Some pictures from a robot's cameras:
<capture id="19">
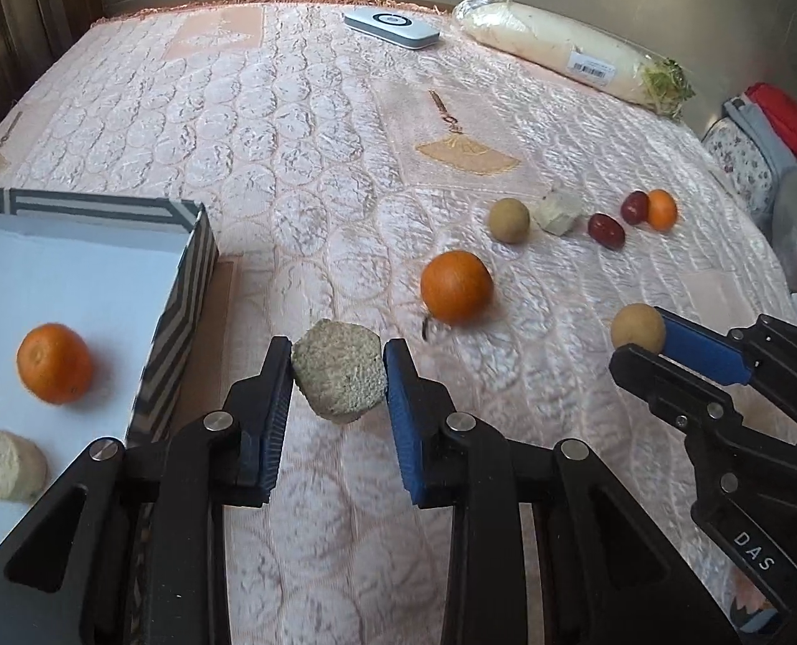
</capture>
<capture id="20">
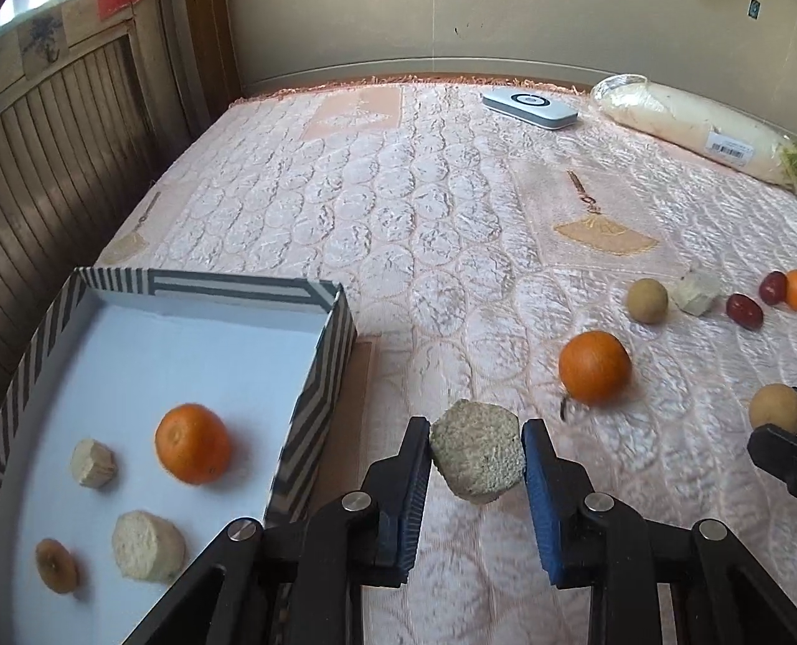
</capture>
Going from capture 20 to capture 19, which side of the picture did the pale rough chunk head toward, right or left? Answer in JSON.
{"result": "left"}

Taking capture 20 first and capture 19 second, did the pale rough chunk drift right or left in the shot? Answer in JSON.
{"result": "left"}

